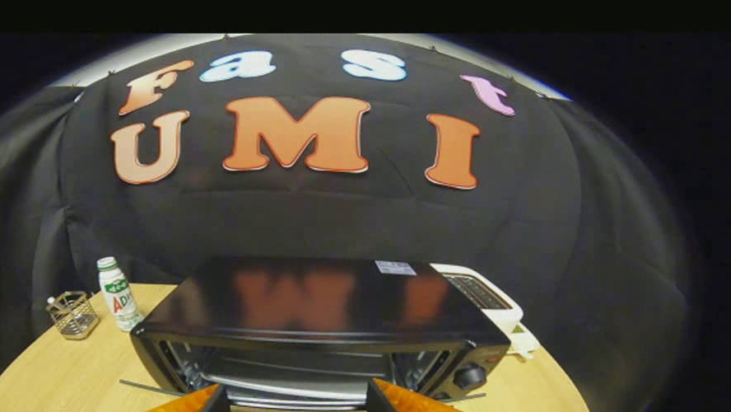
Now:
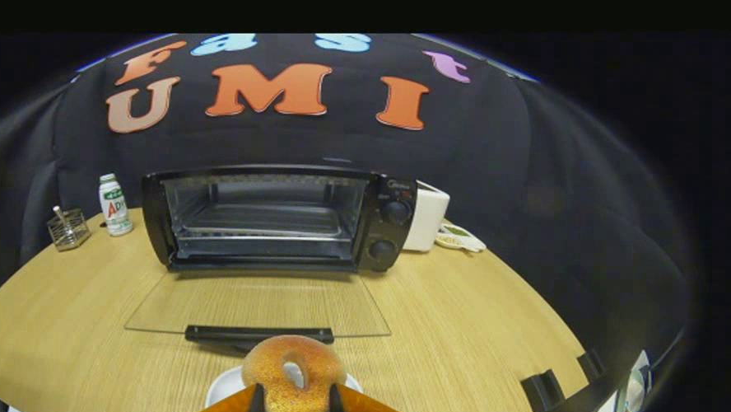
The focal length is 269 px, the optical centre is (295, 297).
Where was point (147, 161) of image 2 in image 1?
[162, 224]
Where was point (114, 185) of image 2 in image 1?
[116, 275]
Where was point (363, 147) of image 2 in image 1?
[409, 216]
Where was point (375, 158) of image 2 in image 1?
[425, 231]
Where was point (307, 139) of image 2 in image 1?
[346, 207]
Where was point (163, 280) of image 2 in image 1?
out of view
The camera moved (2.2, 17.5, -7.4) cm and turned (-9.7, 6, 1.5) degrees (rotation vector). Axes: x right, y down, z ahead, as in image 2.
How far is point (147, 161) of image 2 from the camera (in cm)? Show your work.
Same point in image 1: (162, 224)
Lens distortion: too large to triangulate
Depth ≈ 73.3 cm
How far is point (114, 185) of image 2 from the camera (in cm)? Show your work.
Same point in image 1: (116, 275)
Lens distortion: too large to triangulate
Depth ≈ 46.1 cm
